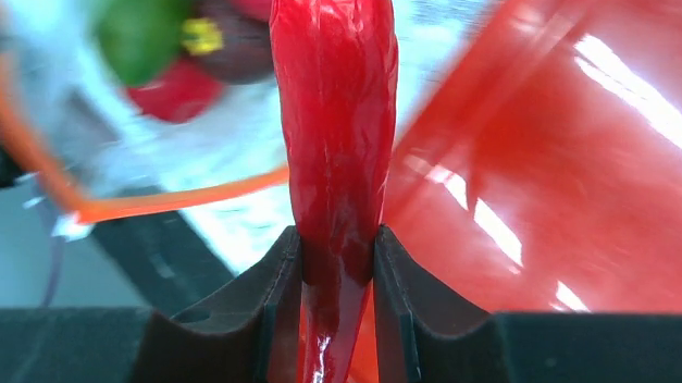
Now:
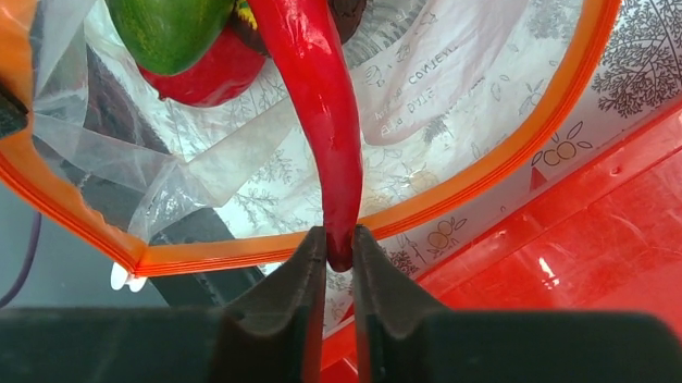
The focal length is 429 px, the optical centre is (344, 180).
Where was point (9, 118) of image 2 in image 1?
moved
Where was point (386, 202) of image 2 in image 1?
hidden
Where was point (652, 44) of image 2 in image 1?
hidden
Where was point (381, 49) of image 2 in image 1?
hidden
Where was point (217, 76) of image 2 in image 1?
[179, 97]
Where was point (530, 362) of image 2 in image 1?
on the gripper
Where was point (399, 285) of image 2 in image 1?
on the gripper
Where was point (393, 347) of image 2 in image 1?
on the gripper
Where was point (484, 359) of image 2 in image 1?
on the gripper
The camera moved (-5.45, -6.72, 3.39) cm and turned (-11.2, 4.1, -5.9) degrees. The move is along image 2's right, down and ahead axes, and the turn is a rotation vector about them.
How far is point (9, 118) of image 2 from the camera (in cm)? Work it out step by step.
Same point in image 1: it moved, so can't triangulate
Estimated depth ~ 8.1 cm
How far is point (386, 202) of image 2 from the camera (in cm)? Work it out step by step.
Same point in image 1: hidden, so can't triangulate
Estimated depth ~ 27.6 cm
